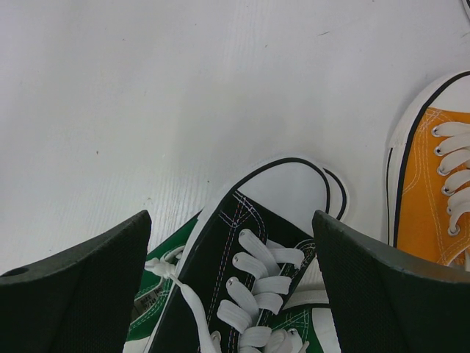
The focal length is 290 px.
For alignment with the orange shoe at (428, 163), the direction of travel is right.
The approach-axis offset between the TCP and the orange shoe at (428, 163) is 3 in.
